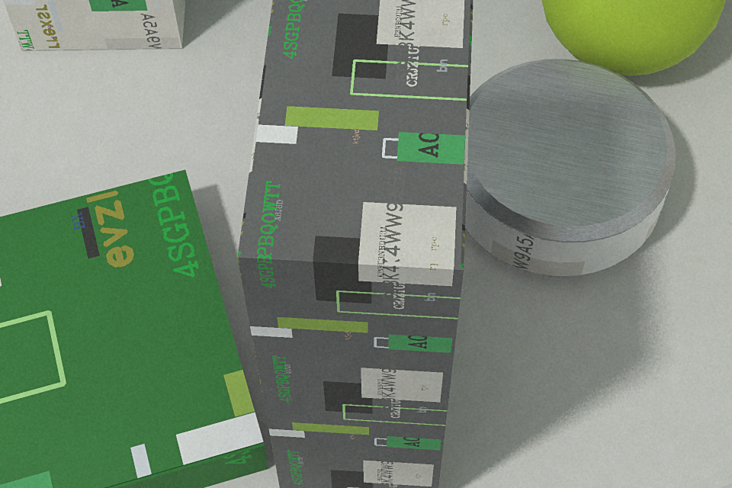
farther object (the can seen at <565, 167> | the surface at <413, 330>) ... the can seen at <565, 167>
depth reading for the surface at <594, 224> ... 48.0 cm
the surface at <730, 386> range from camera ... 48.5 cm
3D dist the surface at <690, 169> to the can seen at <565, 167> ... 7.0 cm
more distant: the surface at <271, 328> or the surface at <690, 169> ... the surface at <690, 169>
the surface at <241, 149> distance from viewpoint ... 54.1 cm
